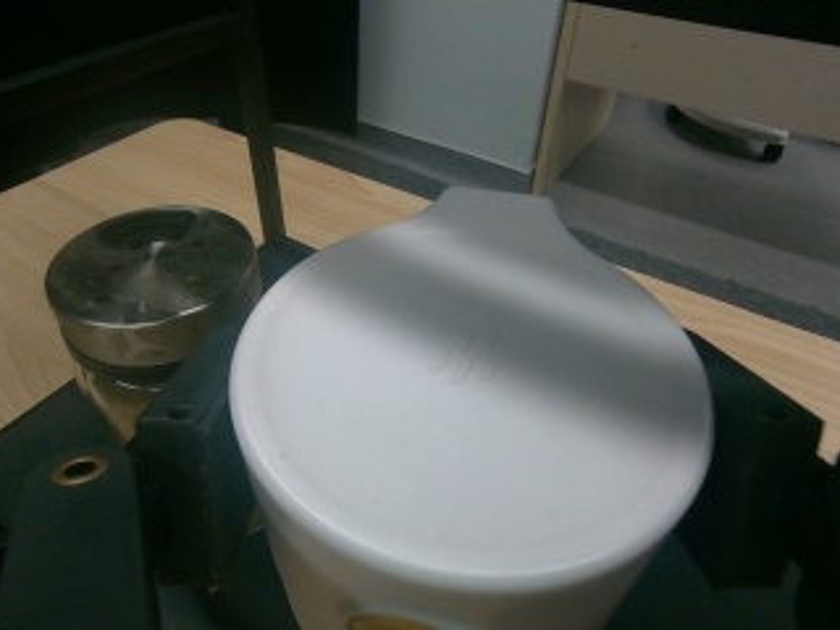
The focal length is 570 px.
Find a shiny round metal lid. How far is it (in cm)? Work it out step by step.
Position in the image: (148, 279)
Opposite edges: (58, 318), (252, 254)
Span in pixels = sqrt((252 - 58)^2 + (318 - 254)^2) = 204 px
Actual span ≈ 4.9 cm
Distance from the camera = focal length * actual span / span in pixels = 570 * 4.9 / 204 = 13.7 cm
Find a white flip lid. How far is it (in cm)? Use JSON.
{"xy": [471, 387], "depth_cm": 7.5}
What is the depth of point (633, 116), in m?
2.120
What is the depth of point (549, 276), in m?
0.094
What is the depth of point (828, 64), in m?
1.134
